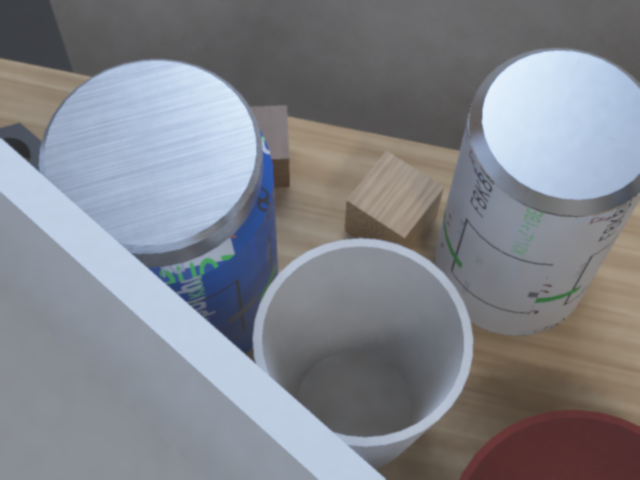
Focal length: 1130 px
The z-distance from the camera to the can seen at <540, 187> is 368 millimetres.
The image puts the jar seen at <174, 182> at a depth of 366 millimetres.
Seen from the camera, the cup seen at <366, 342> lies further off than the spot at <265, 189> by about 75 millimetres.
The cube seen at <393, 203> lies at roughly 469 millimetres from the camera.
The camera's distance to the spot at <246, 341> comes out to 454 millimetres.
The camera sees the spot at <528, 182> at a depth of 369 millimetres.
In camera coordinates, the spot at <589, 89> has a depth of 384 millimetres.
Along the camera's viewing axis, the spot at <251, 344> is 462 millimetres out.
